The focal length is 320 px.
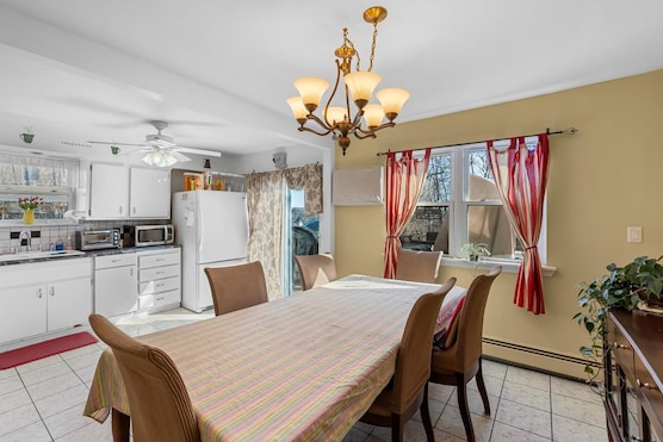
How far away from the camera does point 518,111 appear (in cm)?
291

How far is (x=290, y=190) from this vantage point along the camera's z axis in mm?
4741

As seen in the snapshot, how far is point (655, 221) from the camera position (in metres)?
2.41

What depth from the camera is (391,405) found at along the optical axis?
150cm

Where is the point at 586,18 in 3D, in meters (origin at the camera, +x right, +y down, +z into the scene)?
(1.40, -1.12, 1.77)

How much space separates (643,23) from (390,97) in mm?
1490

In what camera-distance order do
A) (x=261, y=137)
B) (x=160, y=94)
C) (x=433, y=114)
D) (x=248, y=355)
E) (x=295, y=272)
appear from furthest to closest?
1. (x=295, y=272)
2. (x=261, y=137)
3. (x=433, y=114)
4. (x=160, y=94)
5. (x=248, y=355)

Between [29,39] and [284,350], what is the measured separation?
2.14 meters

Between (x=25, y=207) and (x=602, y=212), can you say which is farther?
(x=25, y=207)

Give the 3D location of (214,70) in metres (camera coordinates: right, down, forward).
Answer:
(-0.88, -1.12, 2.30)

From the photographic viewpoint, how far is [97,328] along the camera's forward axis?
1.04 metres

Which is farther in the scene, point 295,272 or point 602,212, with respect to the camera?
point 295,272

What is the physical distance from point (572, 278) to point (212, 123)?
376 centimetres

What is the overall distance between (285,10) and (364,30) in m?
0.48

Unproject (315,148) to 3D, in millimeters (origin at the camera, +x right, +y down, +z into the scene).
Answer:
(-231, -1017, 4371)

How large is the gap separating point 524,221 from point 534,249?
25 cm

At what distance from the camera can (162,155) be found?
11.1ft

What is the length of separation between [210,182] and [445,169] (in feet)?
10.8

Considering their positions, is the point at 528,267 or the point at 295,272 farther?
the point at 295,272

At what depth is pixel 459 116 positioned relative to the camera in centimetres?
321

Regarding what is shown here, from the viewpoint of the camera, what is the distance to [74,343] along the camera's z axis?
3.31 metres

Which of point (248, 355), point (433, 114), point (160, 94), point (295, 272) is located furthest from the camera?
point (295, 272)

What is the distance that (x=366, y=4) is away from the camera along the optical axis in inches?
63.1
